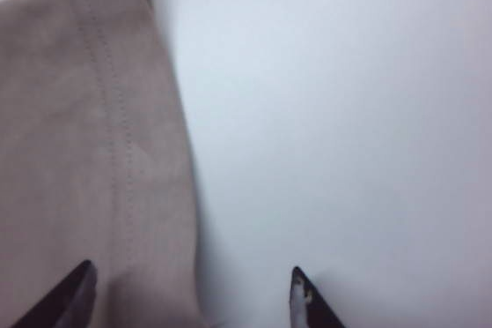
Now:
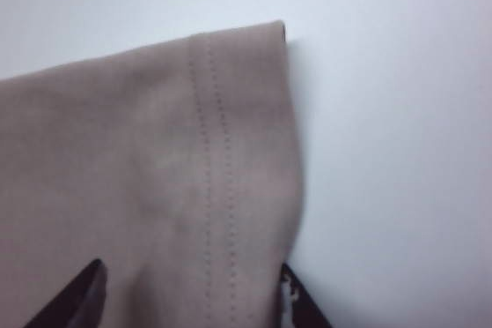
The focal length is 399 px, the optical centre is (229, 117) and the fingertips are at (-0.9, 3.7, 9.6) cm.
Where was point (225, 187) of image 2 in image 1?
[117, 100]
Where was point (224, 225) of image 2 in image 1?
[125, 144]
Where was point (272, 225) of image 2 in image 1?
[165, 139]
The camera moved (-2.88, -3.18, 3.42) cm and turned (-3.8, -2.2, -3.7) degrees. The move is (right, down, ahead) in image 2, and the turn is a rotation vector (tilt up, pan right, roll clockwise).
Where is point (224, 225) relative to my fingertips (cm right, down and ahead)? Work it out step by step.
In image 1: (125, 144)
Lens distortion: small
With the camera's turn undone = (125, 144) rotated by (3.8, 2.2, 3.7) degrees = (141, 111)
Parallax in y = 111 - 225 = -114 px
Pixels from centre = 111 - 117 = -6 px
Depth = (focal length · move down - pixels from centre · move ahead) / parallax = (399 · (-3.18) - (-6) · 3.42) / (-114) = (-1268.82 - (-20.52)) / (-114) = -1248.3 / (-114) = 10.9 cm
Right of the camera = (x - centre x) · depth / focal length = (224 - 229) · 10.9 / 399 = -0.1 cm
Down from the camera = (y - centre y) · depth / focal length = (225 - 117) · 10.9 / 399 = 3.0 cm
Offset = (right, down, depth) - fingertips = (-0.1, 3.0, 10.9) - (-0.9, 3.7, 9.6) = (0.8, -0.7, 1.3) cm
Between the fingers? no
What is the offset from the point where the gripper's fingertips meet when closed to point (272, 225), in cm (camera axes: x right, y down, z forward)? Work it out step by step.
In image 1: (165, 139)
Lens distortion: small
With the camera's turn undone = (165, 139) rotated by (3.8, 2.2, 3.7) degrees = (180, 109)
Parallax in y = 109 - 225 = -116 px
Pixels from centre = 109 - 117 = -8 px
Depth = (focal length · move down - pixels from centre · move ahead) / parallax = (399 · (-3.18) - (-8) · 3.42) / (-116) = (-1268.82 - (-27.36)) / (-116) = -1241.46 / (-116) = 10.7 cm
Right of the camera = (x - centre x) · depth / focal length = (272 - 229) · 10.7 / 399 = 1.2 cm
Down from the camera = (y - centre y) · depth / focal length = (225 - 117) · 10.7 / 399 = 2.9 cm
Offset = (right, down, depth) - fingertips = (1.2, 2.9, 10.7) - (-0.9, 3.7, 9.6) = (2.1, -0.8, 1.1) cm
Between the fingers? maybe
